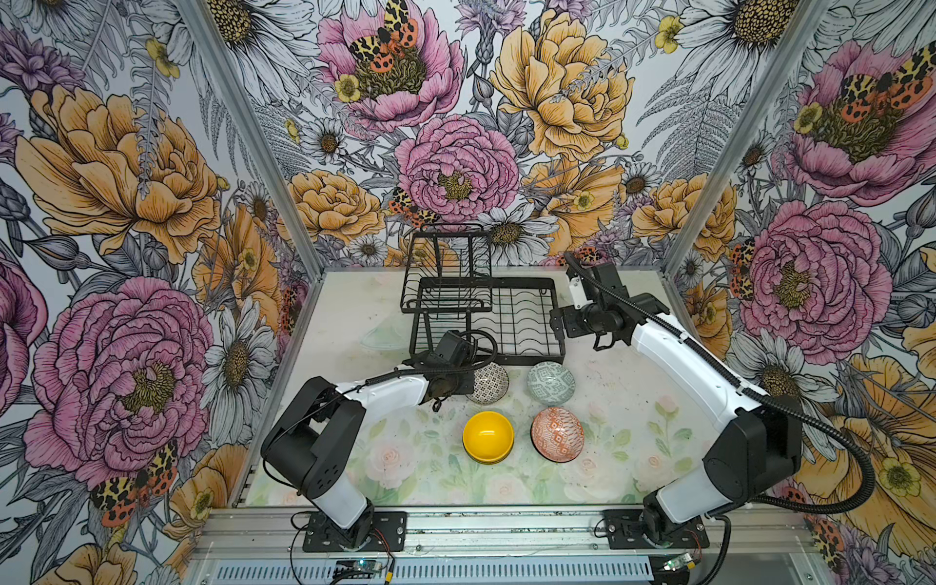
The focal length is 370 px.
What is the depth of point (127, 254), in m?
0.596
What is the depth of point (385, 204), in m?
1.087
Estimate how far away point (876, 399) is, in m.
0.632
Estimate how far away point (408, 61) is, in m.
0.814
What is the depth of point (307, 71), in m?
0.826
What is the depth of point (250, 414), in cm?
91.9
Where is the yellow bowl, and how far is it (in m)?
(490, 439), 0.832 m
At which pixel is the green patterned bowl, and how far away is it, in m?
(551, 383), 0.958 m
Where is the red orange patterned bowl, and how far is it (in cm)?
(557, 434), 86.4 cm
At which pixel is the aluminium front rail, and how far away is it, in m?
(431, 538), 0.748 m
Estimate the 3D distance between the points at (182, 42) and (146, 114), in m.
0.196
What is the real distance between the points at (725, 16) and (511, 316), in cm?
81.9
